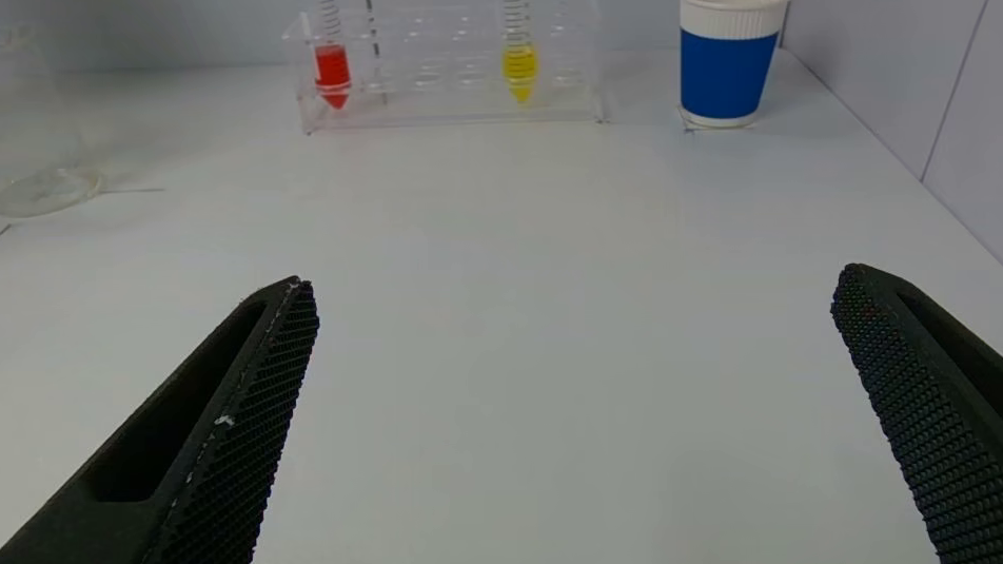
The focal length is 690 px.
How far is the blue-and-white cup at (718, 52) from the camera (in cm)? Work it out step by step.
True size ≈ 6.3 cm
Endpoints: (681, 52), (772, 52)
Size in pixels = 772 − 681 = 91 px
Distance from the camera = focal length × true size ÷ size in pixels = 690 × 6.3 ÷ 91 = 47.8 cm
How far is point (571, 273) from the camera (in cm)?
37.7
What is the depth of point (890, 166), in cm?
46.2
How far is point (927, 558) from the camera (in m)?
0.234
